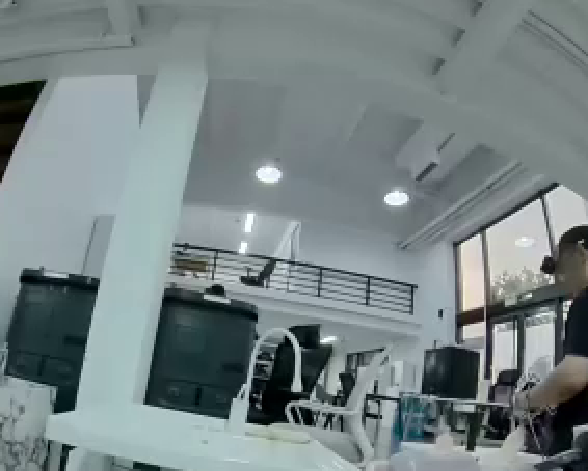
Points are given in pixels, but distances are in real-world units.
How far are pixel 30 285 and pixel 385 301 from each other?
7.436m

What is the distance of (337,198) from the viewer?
25.929 feet

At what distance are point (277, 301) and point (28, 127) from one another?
18.581 feet

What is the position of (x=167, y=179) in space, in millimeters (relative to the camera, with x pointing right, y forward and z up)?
(-525, 1301, 262)

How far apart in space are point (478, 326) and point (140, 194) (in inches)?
292.90

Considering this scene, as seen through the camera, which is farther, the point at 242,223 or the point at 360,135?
the point at 242,223

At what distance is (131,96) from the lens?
3.403 meters

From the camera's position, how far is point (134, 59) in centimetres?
178.7

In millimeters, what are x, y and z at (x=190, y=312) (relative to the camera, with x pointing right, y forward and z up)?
(-480, 1389, -353)

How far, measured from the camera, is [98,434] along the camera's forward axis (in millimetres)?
458

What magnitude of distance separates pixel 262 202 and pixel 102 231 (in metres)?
4.981

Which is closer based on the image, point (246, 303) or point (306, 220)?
point (246, 303)

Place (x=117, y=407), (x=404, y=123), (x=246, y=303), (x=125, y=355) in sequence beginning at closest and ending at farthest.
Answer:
(x=117, y=407), (x=125, y=355), (x=246, y=303), (x=404, y=123)

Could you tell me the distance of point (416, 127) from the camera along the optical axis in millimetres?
6205

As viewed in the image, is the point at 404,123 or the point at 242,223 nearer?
the point at 404,123

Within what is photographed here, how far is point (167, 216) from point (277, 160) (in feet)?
19.442

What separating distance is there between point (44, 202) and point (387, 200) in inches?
278.24

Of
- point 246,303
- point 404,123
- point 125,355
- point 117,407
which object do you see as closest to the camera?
point 117,407

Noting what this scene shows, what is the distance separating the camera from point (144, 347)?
1031 millimetres

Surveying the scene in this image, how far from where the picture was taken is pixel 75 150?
2.120 metres

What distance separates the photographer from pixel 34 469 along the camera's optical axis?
2.007 ft

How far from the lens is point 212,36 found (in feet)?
5.783

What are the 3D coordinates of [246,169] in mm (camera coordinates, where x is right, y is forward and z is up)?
(-1000, 7076, 1484)
